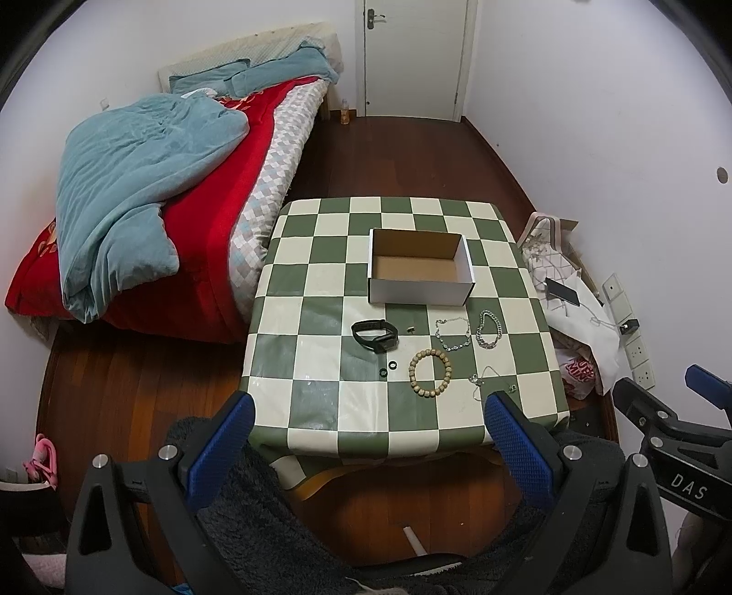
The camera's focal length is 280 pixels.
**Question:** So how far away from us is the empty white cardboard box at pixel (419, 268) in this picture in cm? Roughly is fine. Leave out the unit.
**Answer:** 54

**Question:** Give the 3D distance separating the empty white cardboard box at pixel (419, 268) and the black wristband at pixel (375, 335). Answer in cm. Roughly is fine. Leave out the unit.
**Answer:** 17

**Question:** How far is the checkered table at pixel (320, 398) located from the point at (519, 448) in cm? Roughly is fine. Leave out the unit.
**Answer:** 36

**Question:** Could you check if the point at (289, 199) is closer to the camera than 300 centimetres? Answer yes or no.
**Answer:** yes

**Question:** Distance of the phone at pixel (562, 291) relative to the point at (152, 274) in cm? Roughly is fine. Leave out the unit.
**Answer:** 118

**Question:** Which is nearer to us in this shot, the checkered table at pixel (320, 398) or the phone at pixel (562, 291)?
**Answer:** checkered table

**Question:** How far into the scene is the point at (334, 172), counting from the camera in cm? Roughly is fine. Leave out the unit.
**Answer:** 149

